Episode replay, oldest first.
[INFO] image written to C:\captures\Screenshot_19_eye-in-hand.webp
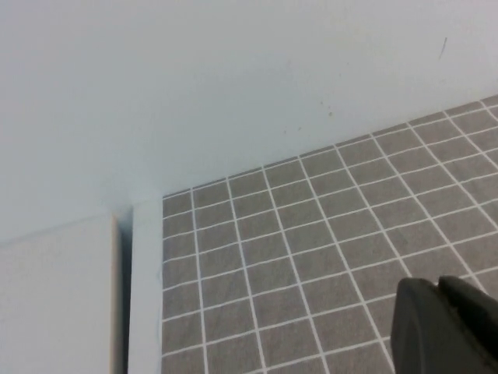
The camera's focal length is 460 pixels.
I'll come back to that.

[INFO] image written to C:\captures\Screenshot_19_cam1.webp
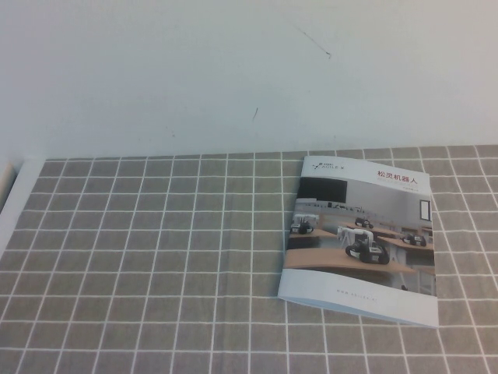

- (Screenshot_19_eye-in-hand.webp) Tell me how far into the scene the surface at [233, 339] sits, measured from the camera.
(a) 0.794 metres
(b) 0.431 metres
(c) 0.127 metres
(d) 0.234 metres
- (b) 0.431 metres
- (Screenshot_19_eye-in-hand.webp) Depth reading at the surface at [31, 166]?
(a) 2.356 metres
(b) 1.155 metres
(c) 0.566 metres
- (c) 0.566 metres
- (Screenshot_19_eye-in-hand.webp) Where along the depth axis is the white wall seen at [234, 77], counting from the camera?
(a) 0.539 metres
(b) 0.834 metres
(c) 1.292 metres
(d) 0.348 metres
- (a) 0.539 metres
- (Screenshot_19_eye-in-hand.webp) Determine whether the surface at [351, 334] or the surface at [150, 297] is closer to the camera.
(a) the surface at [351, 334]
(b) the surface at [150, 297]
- (a) the surface at [351, 334]
